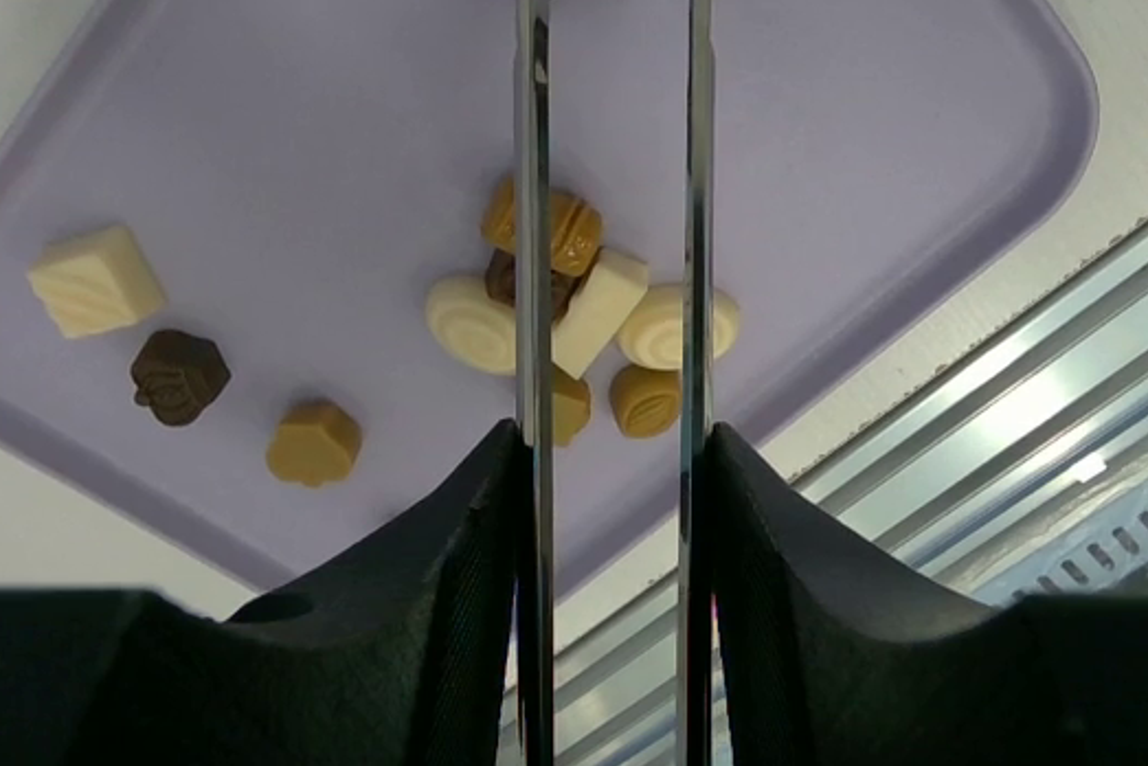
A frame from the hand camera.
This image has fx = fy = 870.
Please work out how wide the cream cube is. I need it in inches.
1.1 in
